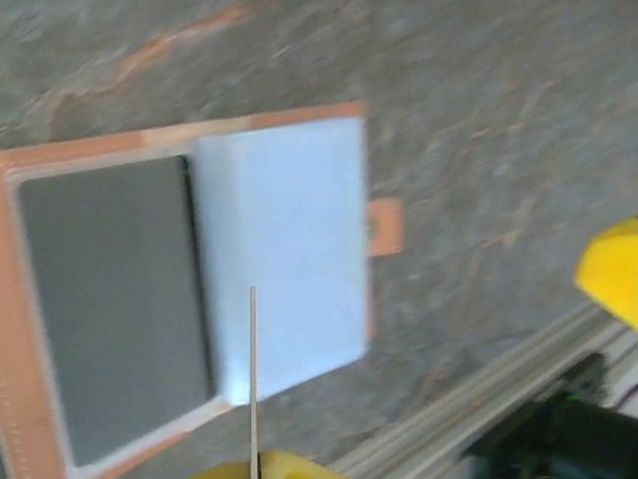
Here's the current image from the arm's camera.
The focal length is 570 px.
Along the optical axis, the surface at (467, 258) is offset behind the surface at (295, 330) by 4.6 inches.
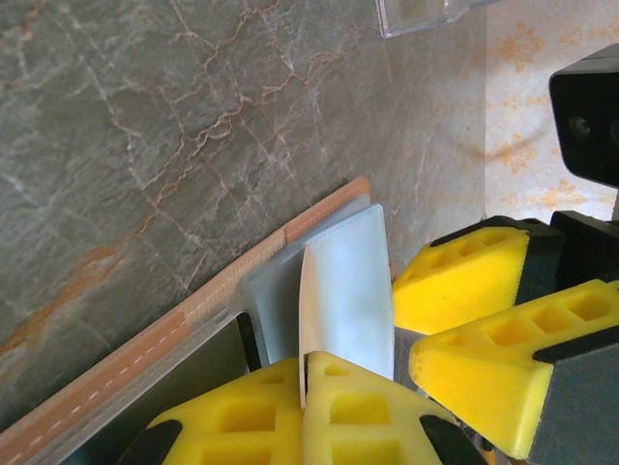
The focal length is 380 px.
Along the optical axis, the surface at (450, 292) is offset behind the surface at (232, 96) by 2.3 inches.
